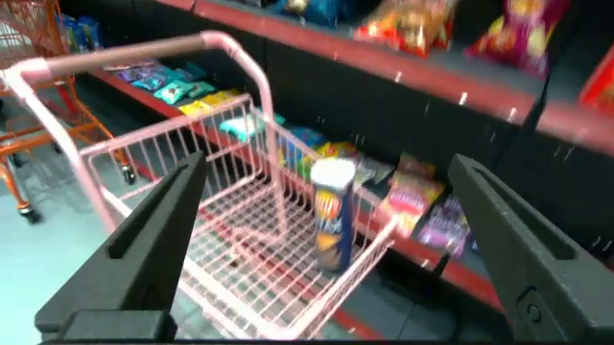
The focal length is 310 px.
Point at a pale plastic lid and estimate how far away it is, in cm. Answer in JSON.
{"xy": [333, 171], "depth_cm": 47.5}
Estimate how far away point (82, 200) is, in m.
1.385
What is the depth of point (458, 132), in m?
0.886
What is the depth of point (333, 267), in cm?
53.9
